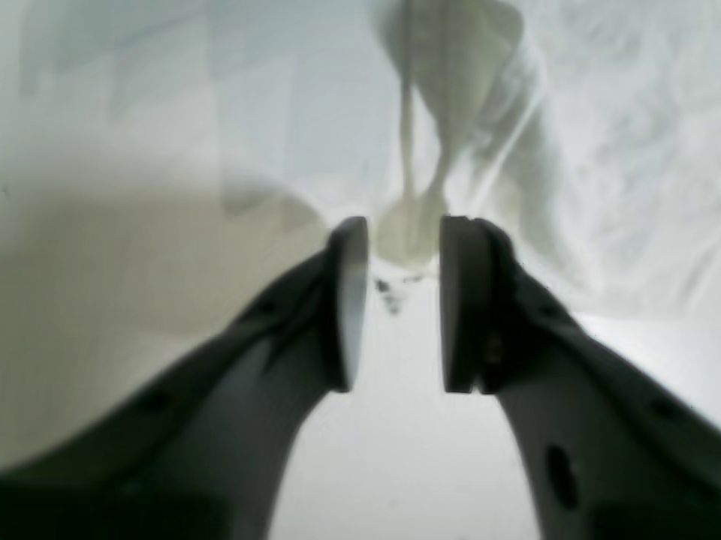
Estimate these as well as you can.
1. What depth does the camera see the surface at 448,49 at? In centimetres, please. Reply in plain English.
Close to 16.1 cm.
2. The surface at 414,28 — depth? In centimetres, please. Reply in plain English.
About 15.9 cm from the camera.
3. depth from camera for the surface at 221,135
In centimetres, please. Reply in plain English.
13.7 cm from the camera.
4. In the actual world, the surface at 455,448 is how far from the surface at 324,128? In centimetres, please. Reply in plain English.
Just about 12.5 cm.
